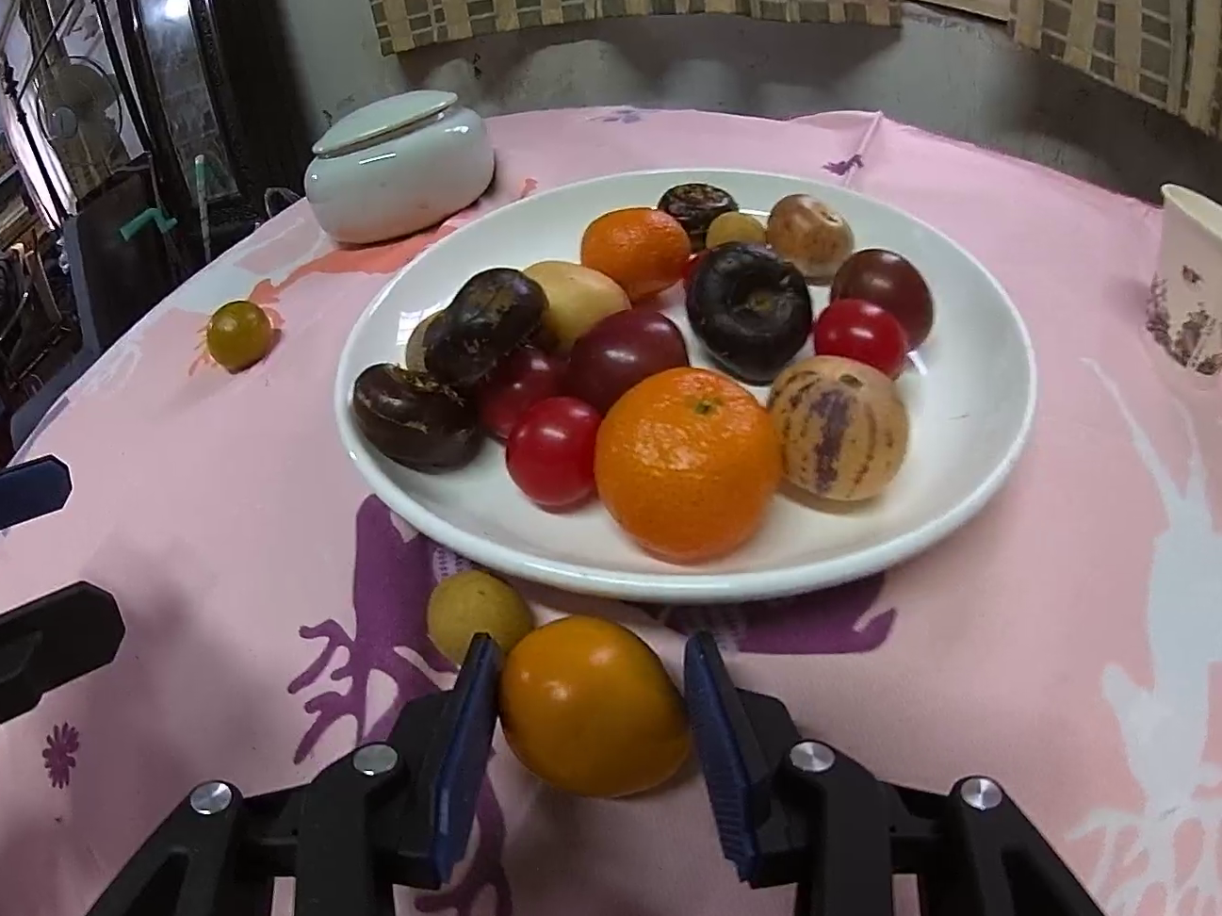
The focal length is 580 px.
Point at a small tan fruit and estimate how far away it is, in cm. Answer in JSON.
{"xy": [841, 420], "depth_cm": 13.3}
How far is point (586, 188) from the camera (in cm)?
27.6
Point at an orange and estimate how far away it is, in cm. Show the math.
Pixel: (685, 459)
Opposite edges: (622, 396), (756, 530)
Size in the image = sqrt((756 - 622)^2 + (530 - 396)^2) = 190 px
Real size ≈ 4.5 cm
Depth = focal length * real size / size in the image = 580 * 4.5 / 190 = 13.7 cm
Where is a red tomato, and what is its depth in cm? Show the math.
Pixel: (548, 454)
Opposite edges: (546, 507), (557, 397)
Size in the image = sqrt((557 - 546)^2 + (507 - 397)^2) = 111 px
Real size ≈ 3.1 cm
Depth = focal length * real size / size in the image = 580 * 3.1 / 111 = 16.2 cm
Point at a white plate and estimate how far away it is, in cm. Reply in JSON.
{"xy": [972, 382], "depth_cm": 16.9}
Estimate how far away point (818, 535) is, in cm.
14.8
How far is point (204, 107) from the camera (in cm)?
90.3
